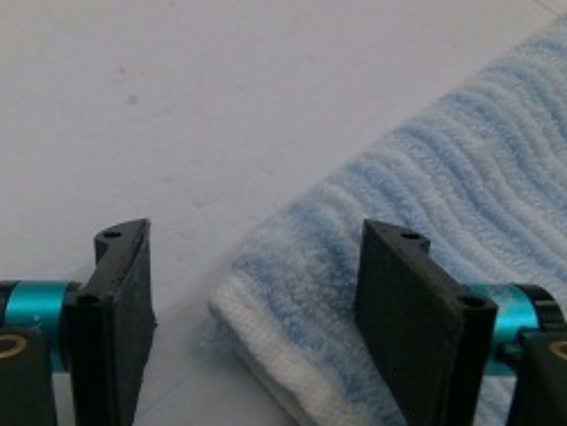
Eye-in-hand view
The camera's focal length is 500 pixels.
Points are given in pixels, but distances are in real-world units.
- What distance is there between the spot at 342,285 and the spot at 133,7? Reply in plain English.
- The real-world distance between the spot at 342,285 and the spot at 133,7 is approximately 12.0 cm.
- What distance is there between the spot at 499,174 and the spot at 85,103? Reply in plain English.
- The real-world distance between the spot at 499,174 and the spot at 85,103 is approximately 11.3 cm.
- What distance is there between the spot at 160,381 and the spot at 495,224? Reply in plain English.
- The real-world distance between the spot at 160,381 and the spot at 495,224 is approximately 8.0 cm.
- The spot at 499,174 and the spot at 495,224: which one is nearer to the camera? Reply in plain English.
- Between the spot at 499,174 and the spot at 495,224, the one that comes first in depth is the spot at 495,224.
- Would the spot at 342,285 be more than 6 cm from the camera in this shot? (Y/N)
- Y.
